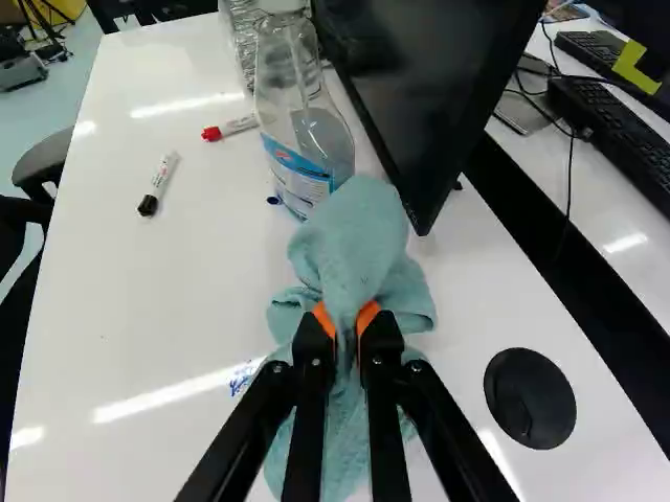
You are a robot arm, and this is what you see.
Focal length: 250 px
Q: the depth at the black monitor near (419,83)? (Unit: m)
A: 0.208 m
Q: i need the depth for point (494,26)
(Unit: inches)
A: 5.1 in
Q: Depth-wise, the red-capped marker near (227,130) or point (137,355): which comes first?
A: point (137,355)
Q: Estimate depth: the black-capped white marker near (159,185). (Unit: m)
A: 0.353 m
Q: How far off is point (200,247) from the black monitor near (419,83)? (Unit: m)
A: 0.299 m
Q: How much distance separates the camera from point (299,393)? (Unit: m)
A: 0.111 m
